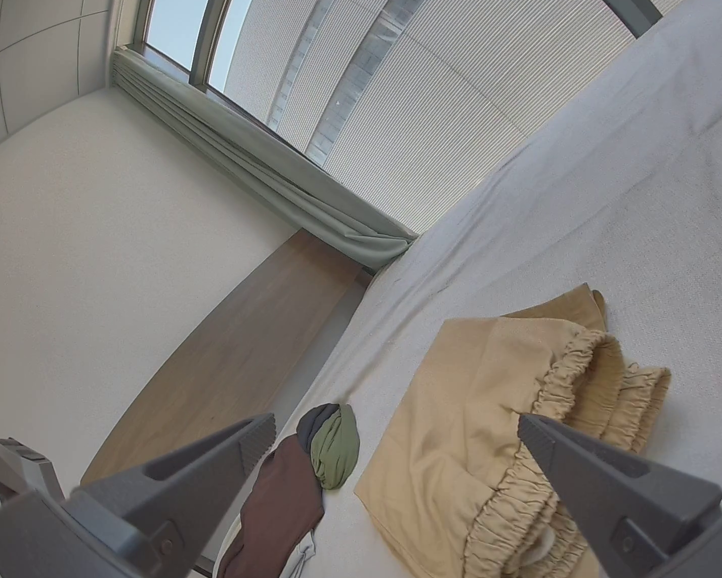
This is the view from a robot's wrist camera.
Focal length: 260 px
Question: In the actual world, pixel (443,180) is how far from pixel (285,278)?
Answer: 32.6 inches.

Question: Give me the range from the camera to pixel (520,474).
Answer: 4.4 inches.

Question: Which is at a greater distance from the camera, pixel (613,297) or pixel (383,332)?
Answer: Pixel (383,332).

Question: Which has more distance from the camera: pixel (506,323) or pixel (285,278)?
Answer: Pixel (285,278).

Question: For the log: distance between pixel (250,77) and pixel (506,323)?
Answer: 63.8 inches.

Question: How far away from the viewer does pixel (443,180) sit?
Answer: 41.4 inches.

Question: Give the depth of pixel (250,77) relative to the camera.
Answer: 43.7 inches.

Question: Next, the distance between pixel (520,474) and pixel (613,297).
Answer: 6.4 inches.

